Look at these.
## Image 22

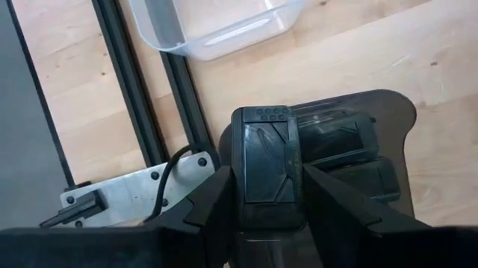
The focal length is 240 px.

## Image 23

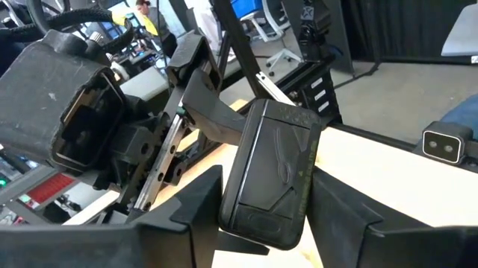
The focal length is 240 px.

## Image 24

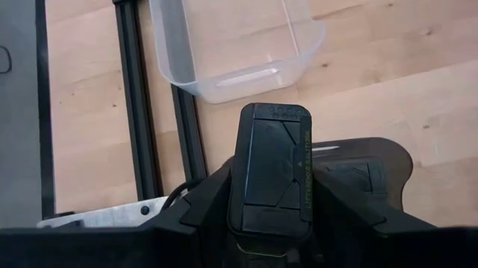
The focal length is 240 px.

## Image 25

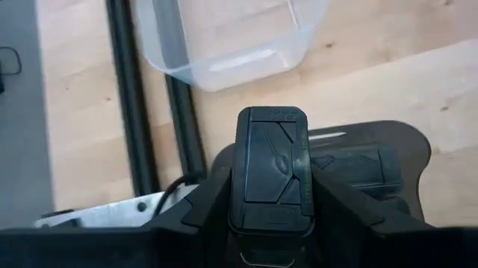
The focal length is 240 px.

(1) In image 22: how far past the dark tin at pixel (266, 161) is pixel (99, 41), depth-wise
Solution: Approximately 0.170 m.
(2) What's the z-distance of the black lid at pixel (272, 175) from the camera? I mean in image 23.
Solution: About 0.089 m.
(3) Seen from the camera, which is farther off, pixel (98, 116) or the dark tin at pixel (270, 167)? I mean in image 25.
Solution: Looks like pixel (98, 116).
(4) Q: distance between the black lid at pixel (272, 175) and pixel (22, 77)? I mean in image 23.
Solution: It comes to 0.120 m.
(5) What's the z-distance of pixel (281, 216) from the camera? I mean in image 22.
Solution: It's 0.095 m away.
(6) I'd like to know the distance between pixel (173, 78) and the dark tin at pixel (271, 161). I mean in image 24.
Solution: About 0.151 m, straight-line.
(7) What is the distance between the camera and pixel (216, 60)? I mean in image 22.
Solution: It's 0.256 m away.
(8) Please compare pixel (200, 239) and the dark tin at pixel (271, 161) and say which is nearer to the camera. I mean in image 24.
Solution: Pixel (200, 239).
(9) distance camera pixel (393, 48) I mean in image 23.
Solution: Somewhere near 1.970 m.
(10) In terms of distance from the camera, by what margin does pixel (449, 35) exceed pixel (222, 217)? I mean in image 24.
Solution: About 0.164 m.
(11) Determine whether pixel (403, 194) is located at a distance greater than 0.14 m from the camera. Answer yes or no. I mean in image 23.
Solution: Yes
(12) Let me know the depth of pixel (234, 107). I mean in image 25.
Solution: Close to 0.251 m.
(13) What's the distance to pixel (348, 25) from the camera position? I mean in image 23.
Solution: The depth is 2.169 m.
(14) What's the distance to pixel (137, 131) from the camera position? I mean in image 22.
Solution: That's 0.257 m.
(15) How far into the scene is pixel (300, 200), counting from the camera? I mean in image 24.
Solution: That's 0.083 m.
